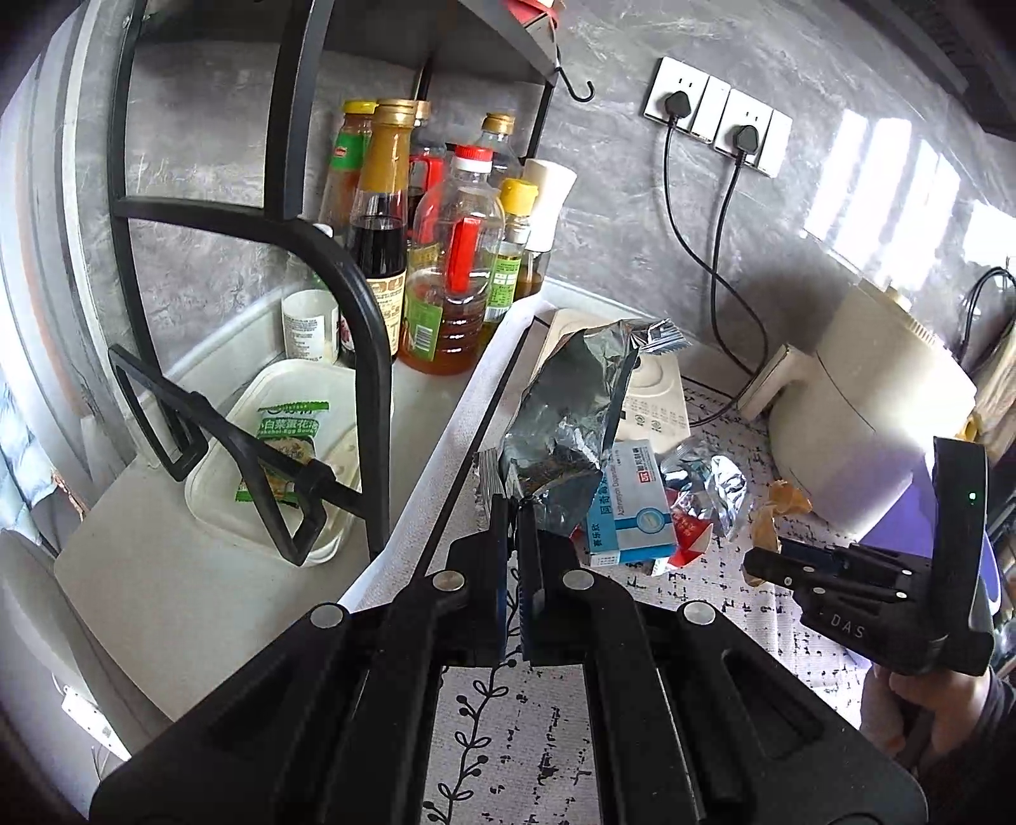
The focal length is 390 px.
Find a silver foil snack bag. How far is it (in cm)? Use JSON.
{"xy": [559, 439], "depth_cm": 12.6}
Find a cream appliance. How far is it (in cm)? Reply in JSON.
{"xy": [823, 442], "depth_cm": 32.2}
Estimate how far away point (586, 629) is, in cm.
6.7
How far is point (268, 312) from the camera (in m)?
0.314
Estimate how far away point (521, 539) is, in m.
0.099
